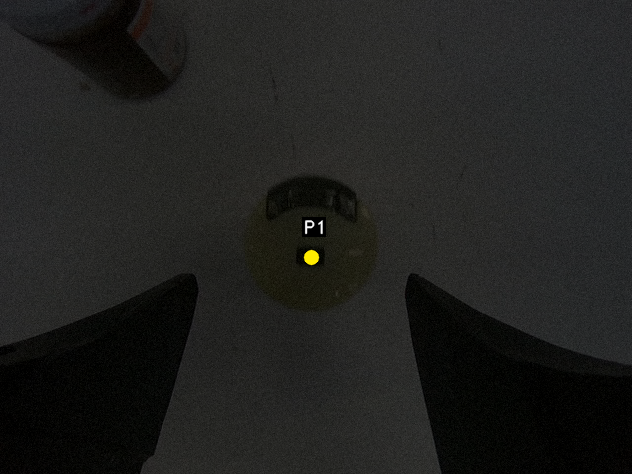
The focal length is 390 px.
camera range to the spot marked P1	5.1 in
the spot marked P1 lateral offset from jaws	right: 0.2 in
